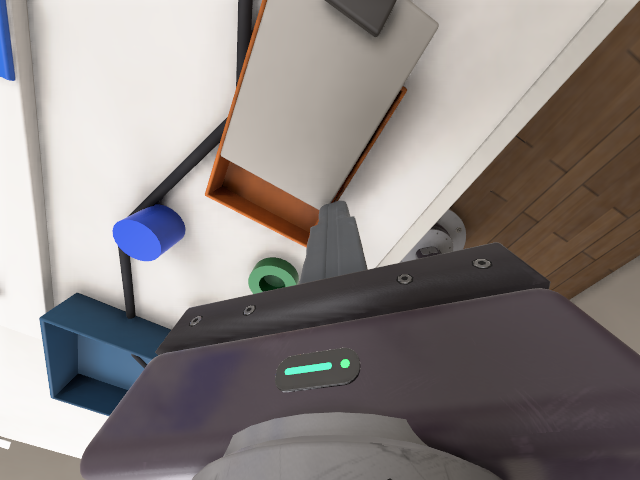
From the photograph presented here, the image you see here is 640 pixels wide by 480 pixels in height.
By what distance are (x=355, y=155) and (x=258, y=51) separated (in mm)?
85

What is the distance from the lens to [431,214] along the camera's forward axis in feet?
0.690

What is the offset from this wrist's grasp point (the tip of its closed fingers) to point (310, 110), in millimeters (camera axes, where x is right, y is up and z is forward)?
(-19, 66, -35)

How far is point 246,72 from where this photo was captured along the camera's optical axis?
14.2 cm

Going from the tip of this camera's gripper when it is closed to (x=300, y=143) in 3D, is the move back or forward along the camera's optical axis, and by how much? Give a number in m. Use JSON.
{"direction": "back", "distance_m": 0.025}

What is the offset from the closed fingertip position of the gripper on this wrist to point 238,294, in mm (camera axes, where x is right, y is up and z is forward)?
(-114, -87, 98)

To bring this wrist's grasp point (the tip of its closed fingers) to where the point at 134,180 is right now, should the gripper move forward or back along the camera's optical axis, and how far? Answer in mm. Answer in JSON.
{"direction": "forward", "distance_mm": 36}

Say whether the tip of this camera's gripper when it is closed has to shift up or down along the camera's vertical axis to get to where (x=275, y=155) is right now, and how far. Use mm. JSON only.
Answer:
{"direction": "up", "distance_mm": 42}

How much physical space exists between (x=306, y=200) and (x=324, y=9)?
11.1 centimetres

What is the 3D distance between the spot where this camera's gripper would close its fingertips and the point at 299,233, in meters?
0.048

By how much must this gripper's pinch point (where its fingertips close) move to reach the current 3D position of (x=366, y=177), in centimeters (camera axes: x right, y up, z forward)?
(2.8, 3.6, 1.7)

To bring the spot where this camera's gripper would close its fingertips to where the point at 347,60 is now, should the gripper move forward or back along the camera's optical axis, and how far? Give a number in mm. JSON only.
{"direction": "back", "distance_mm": 49}

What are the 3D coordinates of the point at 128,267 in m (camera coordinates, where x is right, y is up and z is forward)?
(-0.227, -0.033, 0.270)

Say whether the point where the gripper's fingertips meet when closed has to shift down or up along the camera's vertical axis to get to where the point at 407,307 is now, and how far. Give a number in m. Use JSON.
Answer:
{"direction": "down", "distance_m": 0.036}

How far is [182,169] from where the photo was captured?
203mm

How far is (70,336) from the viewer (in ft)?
1.081

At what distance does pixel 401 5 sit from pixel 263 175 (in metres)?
0.126

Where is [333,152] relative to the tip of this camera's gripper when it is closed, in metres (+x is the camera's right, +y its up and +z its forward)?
(-0.004, 0.043, -0.024)

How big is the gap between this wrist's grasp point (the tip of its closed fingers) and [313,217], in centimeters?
4.1

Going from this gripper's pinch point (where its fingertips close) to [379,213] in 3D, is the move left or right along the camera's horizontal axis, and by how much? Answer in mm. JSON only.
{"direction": "right", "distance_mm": 43}
